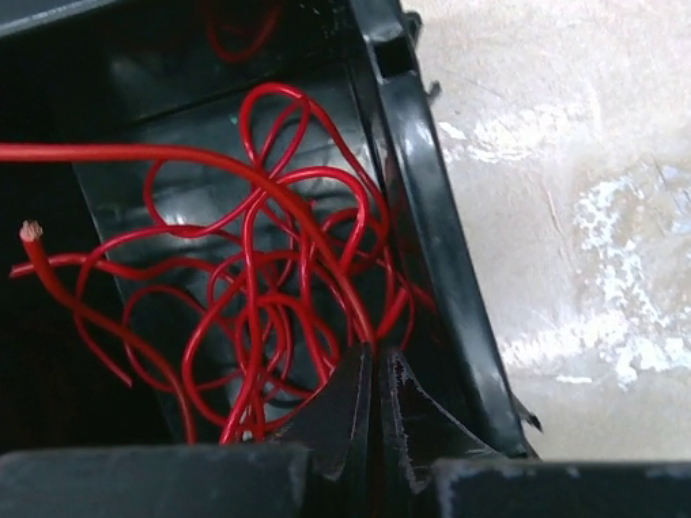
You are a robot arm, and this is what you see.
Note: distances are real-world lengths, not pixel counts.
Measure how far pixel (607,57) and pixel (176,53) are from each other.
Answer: 13.8cm
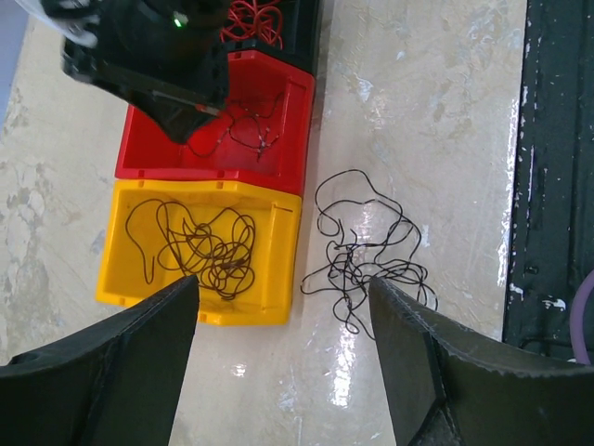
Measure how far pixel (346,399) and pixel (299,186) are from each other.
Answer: 20.0cm
